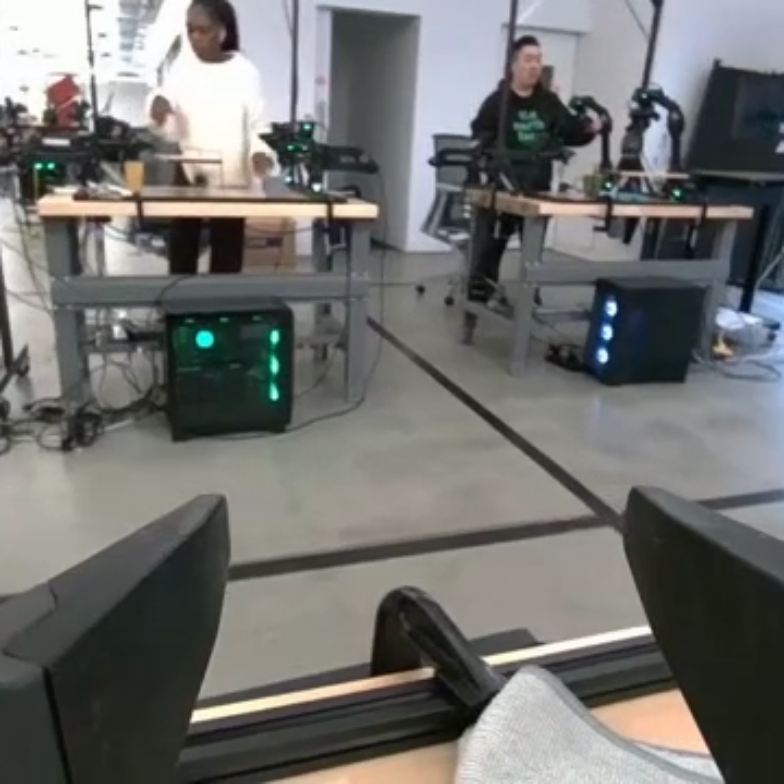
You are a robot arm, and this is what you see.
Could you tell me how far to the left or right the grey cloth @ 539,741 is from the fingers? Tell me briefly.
Best guess: 6.1cm to the right.
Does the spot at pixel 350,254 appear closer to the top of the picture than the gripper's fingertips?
Yes.
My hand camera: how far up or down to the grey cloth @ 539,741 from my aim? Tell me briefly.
About 17.0cm down.
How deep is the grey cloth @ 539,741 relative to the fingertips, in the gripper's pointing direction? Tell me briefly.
Estimated 12.1cm.
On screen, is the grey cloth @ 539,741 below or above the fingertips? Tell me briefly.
In the image, the grey cloth @ 539,741 is below the fingertips.
